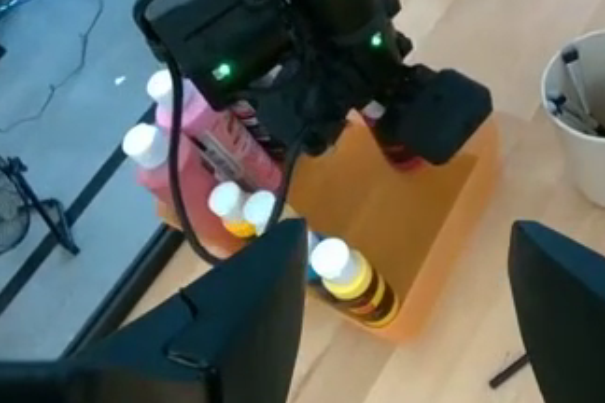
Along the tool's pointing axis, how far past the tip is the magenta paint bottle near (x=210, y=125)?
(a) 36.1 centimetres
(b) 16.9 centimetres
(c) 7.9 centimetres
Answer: a
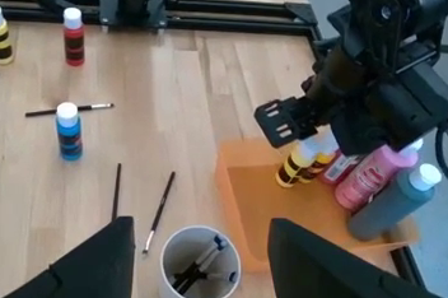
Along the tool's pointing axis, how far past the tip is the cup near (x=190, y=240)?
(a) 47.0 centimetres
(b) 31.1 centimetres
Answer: b
